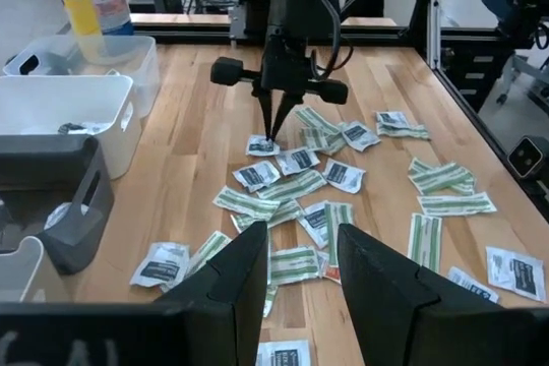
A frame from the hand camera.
- In a left-right mirrored copy of the photo, which side of the green-and-white strip packet at 425,232 is the white packet at 515,270 on, left or right?
(A) left
(B) right
- (A)
- To slide the white packet at 515,270 horizontally in the image until it touches the green-and-white strip packet at 425,232, which way does the white packet at 515,270 move, left or right?
(A) right
(B) left
- (B)
